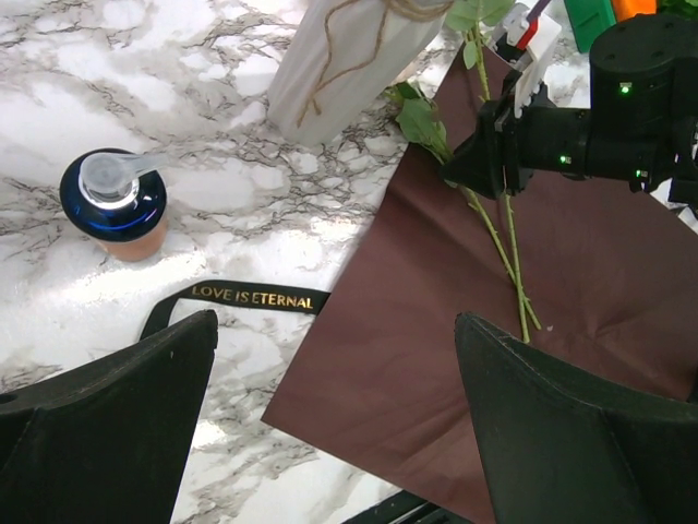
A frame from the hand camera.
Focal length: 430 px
range to the black ribbon at (233, 294) from gripper tips ... 10.5 inches.
